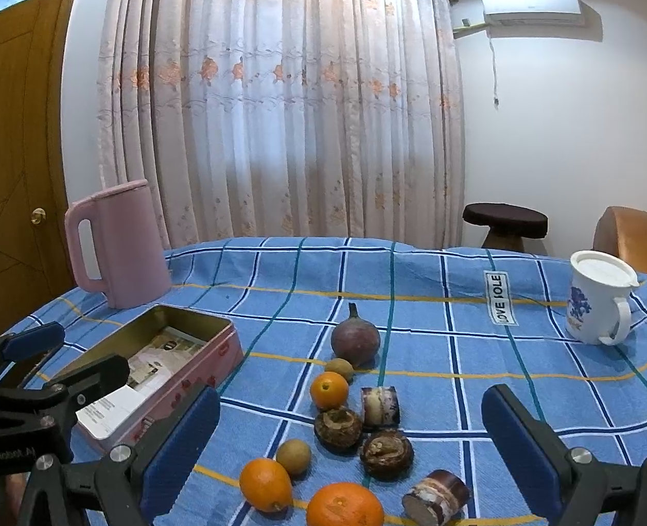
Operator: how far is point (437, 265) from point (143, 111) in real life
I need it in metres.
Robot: Looks like 1.085 metres.
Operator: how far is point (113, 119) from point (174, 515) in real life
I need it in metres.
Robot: Looks like 1.129 metres.
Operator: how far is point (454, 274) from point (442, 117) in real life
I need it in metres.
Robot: Looks like 2.078 metres.
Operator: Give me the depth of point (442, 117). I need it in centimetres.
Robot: About 204.4 centimetres.
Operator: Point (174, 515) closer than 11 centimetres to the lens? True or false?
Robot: false
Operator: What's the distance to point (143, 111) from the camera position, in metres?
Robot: Somewhere near 0.899 metres.
